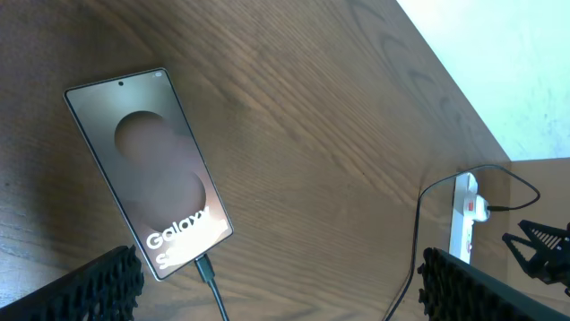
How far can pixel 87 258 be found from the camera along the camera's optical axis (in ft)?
0.69

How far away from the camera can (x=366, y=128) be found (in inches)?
17.65

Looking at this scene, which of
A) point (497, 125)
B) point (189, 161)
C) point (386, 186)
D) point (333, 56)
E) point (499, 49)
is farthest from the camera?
point (497, 125)

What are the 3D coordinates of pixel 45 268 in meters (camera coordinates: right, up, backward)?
(-0.163, -0.073, -0.196)

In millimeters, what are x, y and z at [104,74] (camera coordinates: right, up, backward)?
(-140, 67, -226)

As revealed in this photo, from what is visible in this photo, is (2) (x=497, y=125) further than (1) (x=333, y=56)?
Yes

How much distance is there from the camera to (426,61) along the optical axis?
60.5cm

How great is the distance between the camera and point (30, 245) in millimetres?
193

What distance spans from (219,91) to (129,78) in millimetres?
83

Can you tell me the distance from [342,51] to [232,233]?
11.86 inches

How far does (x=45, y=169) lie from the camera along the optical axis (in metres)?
0.20

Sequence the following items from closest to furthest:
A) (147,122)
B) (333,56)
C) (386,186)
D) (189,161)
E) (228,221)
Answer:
(147,122) → (189,161) → (228,221) → (333,56) → (386,186)

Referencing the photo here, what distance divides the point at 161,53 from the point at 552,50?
0.70 m

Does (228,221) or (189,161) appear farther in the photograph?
(228,221)

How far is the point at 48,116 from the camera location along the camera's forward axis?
202 millimetres

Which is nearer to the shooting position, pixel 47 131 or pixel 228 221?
pixel 47 131

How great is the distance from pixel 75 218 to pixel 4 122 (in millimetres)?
76

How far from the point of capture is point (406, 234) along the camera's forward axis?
508 millimetres

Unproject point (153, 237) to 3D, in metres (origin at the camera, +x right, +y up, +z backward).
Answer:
(-0.107, -0.063, -0.237)

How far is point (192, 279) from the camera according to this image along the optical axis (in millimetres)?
260

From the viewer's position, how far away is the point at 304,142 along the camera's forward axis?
1.182 feet

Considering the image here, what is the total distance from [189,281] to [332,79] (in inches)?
11.97

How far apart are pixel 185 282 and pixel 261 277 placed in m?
0.08
